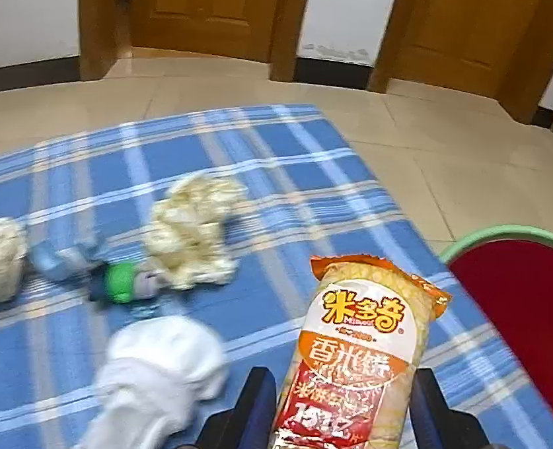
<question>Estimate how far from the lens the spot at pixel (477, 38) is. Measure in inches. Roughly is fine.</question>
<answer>Roughly 71 inches.</answer>
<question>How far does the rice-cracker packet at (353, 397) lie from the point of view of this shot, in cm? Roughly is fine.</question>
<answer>Roughly 10 centimetres.</answer>
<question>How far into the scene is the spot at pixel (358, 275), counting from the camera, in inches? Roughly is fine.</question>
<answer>Roughly 5 inches.</answer>
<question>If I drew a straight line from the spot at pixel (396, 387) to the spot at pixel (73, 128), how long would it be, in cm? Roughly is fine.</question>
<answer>Roughly 157 centimetres.</answer>
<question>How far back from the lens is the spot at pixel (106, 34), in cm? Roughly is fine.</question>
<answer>Roughly 164 centimetres.</answer>
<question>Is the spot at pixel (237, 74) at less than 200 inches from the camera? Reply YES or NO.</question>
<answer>YES.</answer>
